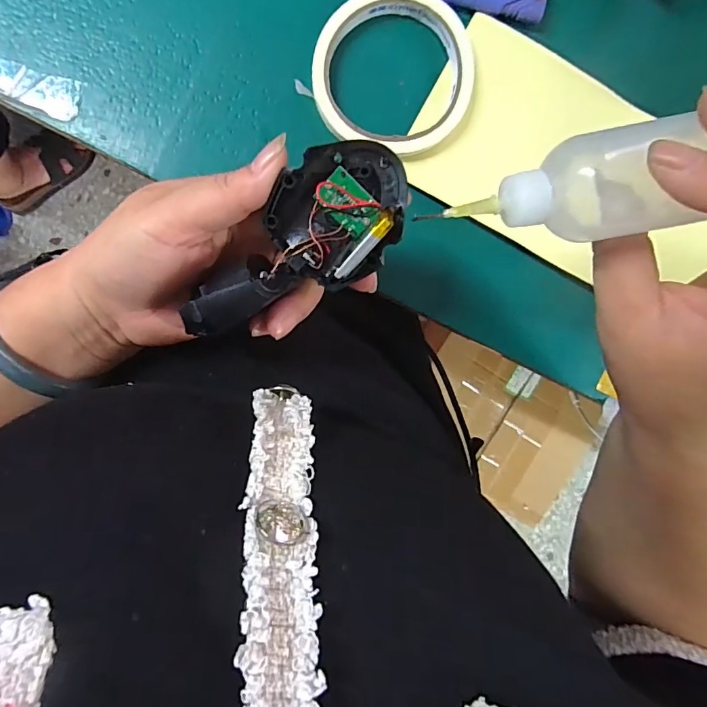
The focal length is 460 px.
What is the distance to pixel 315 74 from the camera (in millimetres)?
253

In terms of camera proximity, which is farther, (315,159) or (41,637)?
(315,159)

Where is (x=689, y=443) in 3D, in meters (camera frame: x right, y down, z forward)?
(0.138, 0.036, 0.206)

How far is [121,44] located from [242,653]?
306 mm

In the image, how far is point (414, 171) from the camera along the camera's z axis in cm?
27.2

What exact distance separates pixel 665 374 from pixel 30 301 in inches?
10.63

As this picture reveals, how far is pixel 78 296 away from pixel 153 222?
0.056 metres

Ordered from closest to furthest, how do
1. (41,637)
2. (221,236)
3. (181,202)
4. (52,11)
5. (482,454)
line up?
(41,637), (181,202), (221,236), (52,11), (482,454)

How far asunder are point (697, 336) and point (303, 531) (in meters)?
0.152

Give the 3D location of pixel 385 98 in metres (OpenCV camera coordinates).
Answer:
(0.019, -0.156, 0.269)

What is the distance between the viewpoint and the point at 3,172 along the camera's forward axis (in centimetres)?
76.6

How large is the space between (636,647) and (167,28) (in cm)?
43.2

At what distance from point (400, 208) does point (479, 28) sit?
0.545ft

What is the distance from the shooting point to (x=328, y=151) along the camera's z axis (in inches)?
6.99

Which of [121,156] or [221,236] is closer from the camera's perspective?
[221,236]

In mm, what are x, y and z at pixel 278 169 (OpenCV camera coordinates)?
(-31, -76, 179)

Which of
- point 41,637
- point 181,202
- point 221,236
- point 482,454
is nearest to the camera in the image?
point 41,637

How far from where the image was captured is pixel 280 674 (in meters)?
0.127

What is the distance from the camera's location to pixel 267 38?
255mm

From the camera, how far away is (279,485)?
0.158m

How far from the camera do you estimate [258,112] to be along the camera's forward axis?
26.1cm

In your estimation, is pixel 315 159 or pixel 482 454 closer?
pixel 315 159

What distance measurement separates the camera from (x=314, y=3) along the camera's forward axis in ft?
0.839
